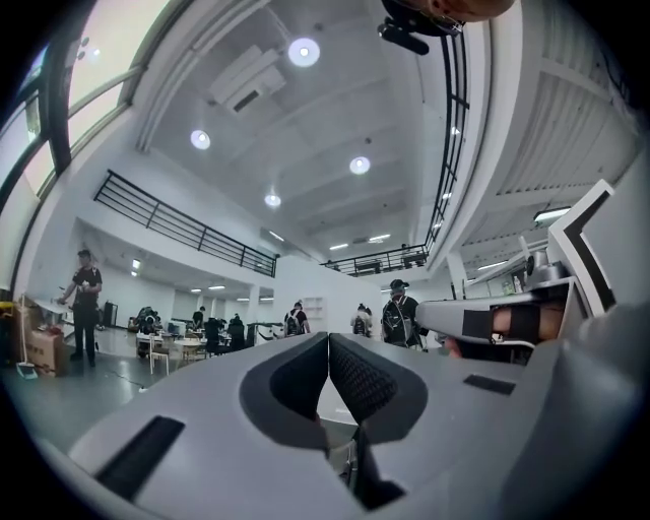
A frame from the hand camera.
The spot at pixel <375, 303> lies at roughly 405 cm from the camera.
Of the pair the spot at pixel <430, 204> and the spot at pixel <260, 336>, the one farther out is the spot at pixel <430, 204>.
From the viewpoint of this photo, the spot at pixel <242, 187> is 470 cm away.
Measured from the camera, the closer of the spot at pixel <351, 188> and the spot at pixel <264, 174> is the spot at pixel <264, 174>.
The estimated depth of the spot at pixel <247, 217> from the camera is 497 cm.
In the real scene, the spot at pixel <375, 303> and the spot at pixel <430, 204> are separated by 405 cm, point to point.
